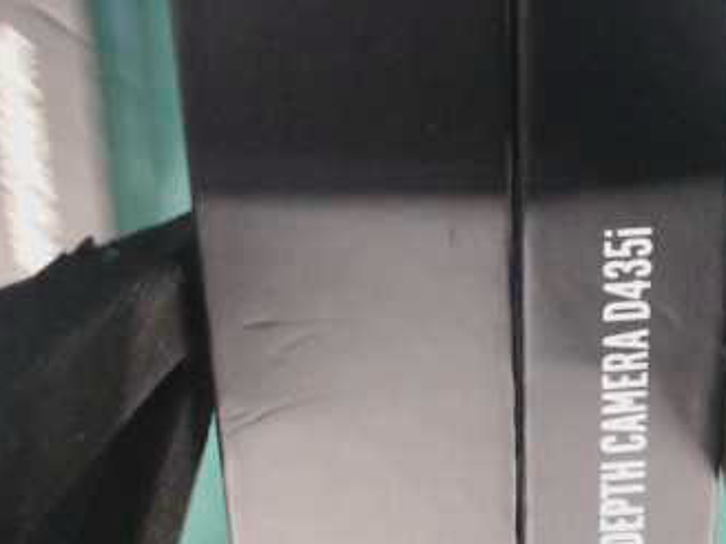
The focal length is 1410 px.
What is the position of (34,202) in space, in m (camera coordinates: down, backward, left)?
(-0.009, -0.192, 0.044)

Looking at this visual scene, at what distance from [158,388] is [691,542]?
0.06 m

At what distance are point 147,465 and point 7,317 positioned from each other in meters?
0.03

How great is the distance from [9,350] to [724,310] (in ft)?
0.22

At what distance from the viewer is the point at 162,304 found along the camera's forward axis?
0.485 feet

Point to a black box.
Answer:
[463, 173]

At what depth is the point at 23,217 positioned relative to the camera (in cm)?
19.3

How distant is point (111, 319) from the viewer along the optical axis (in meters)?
0.14

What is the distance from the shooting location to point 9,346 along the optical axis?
12.0 centimetres

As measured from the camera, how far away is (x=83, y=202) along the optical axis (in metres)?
0.19

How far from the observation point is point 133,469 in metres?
0.15

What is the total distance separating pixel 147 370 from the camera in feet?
0.48

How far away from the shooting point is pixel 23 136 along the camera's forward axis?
0.19m

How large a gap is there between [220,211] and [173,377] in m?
0.03

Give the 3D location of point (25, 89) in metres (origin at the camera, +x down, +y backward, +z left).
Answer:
(-0.023, -0.183, 0.043)
